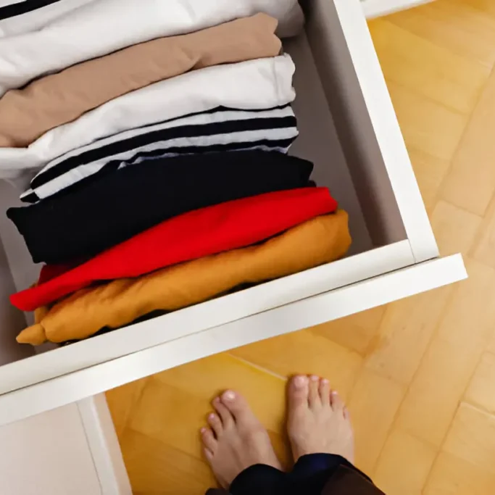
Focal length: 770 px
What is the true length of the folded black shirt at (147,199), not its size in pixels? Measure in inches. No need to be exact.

~11 inches

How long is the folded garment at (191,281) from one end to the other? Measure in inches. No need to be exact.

~12 inches

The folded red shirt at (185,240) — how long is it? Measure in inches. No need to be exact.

~12 inches

